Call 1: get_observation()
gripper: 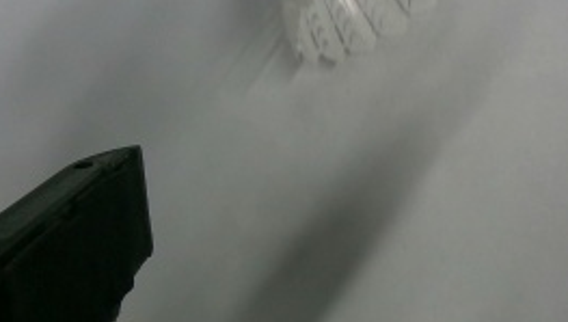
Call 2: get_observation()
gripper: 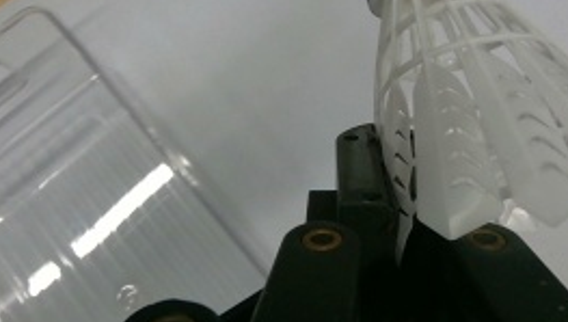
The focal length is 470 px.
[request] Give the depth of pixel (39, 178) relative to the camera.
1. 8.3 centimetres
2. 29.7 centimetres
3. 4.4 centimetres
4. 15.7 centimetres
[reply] 2
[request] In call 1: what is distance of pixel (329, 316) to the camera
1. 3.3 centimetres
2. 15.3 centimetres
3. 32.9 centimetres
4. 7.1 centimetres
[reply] 2
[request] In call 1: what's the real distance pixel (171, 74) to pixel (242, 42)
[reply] 2.4 centimetres
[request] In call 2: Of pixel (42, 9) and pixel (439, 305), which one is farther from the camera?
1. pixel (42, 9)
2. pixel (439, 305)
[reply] 1
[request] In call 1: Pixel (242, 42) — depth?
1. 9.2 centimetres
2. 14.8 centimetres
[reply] 2
